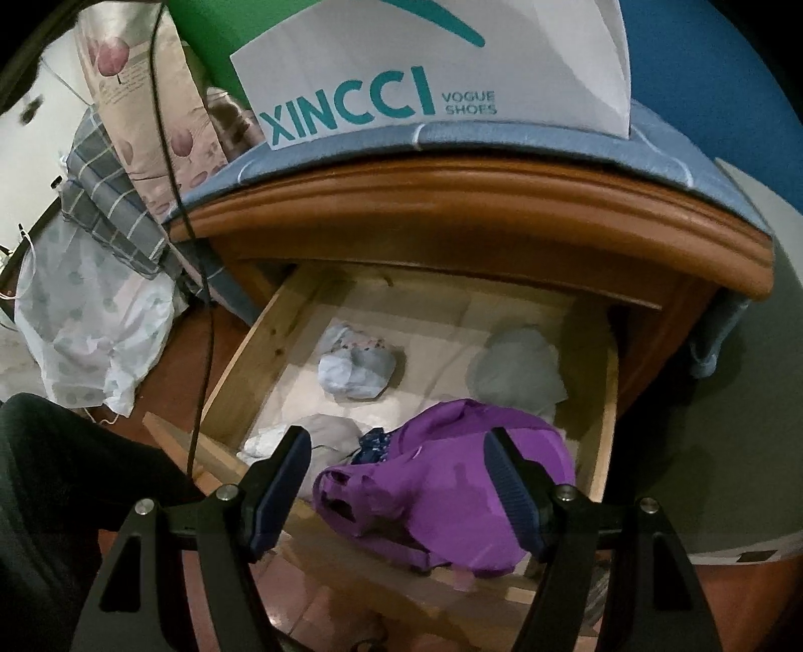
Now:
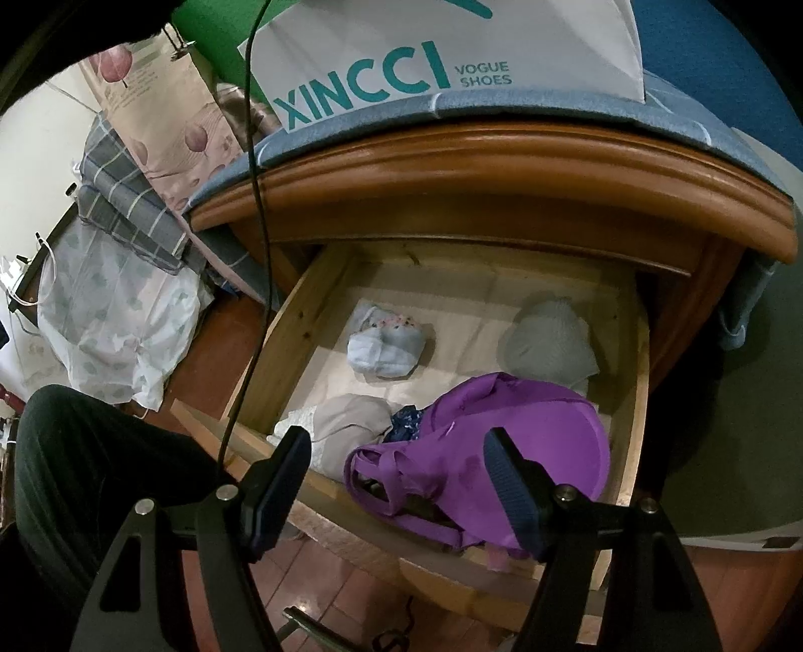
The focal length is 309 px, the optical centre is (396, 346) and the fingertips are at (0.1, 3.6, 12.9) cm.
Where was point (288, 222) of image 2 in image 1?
[266, 240]
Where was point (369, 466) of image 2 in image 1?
[337, 487]
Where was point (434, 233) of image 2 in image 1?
[410, 261]
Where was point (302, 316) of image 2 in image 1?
[275, 333]
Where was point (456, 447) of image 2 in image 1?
[424, 470]
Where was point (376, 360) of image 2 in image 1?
[346, 381]
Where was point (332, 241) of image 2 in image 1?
[308, 261]
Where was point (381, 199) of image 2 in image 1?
[358, 225]
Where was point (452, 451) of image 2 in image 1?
[420, 474]
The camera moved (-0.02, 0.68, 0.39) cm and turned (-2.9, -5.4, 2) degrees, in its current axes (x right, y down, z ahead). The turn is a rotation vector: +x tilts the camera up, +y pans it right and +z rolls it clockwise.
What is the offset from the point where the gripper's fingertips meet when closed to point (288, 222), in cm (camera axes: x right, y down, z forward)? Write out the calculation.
Same point in image 1: (266, 240)
Lens distortion: too large to triangulate
Depth ≈ 24.3 cm
Right of the camera ≈ -9.4 cm
Down from the camera ≈ -10.9 cm
Offset = (right, down, depth) - fingertips = (-9.4, -10.9, 24.3) - (0.1, 3.6, 12.9) = (-9.5, -14.5, 11.4) cm
Would the fingertips close on that exact spot? no
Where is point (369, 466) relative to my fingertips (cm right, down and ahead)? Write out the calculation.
Same point in image 1: (337, 487)
Lens distortion: small
With the camera's turn undone = (337, 487) rotated by (2.9, 5.4, -2) degrees = (372, 468)
Disparity in x = 372 - 369 = 3 px, too small to triangulate
Depth ≈ 20.2 cm
Right of the camera ≈ -1.8 cm
Down from the camera ≈ 8.3 cm
Offset = (right, down, depth) - fingertips = (-1.8, 8.3, 20.2) - (0.1, 3.6, 12.9) = (-1.9, 4.7, 7.3) cm
Would the fingertips close on that exact spot? no
